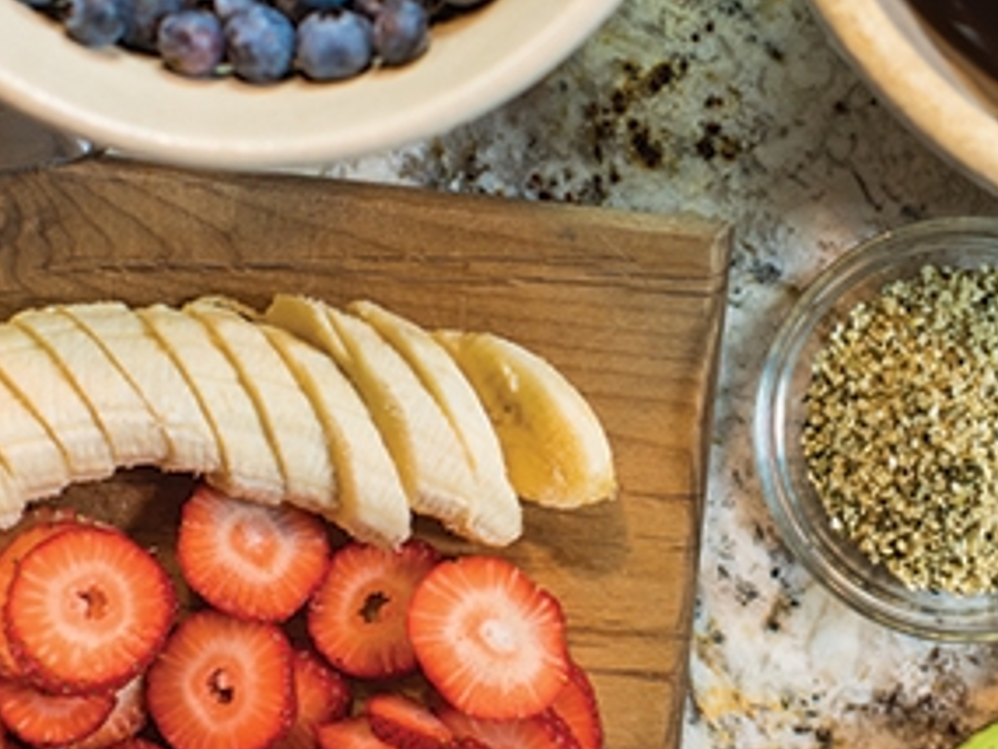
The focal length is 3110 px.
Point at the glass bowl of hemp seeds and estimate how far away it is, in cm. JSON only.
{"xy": [968, 428], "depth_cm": 67.7}
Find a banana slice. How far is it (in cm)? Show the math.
Location: (463, 425)
Opposite edges: (372, 302), (516, 537)
Span in pixels = sqrt((516 - 372)**2 + (537 - 302)**2) = 276 px
Actual span ~ 5.8 cm
Distance from the camera = focal length * actual span / span in pixels = 3110 * 5.8 / 276 = 65.4 cm
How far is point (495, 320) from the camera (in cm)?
67.0
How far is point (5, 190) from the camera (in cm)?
66.5
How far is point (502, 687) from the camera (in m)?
0.653
